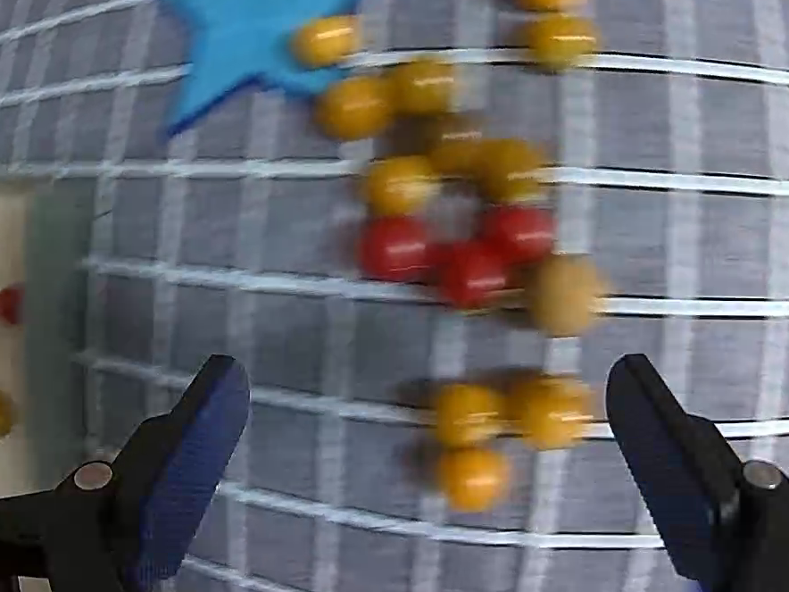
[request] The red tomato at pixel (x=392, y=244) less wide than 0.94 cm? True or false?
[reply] False
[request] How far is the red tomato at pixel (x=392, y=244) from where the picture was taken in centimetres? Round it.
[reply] 17
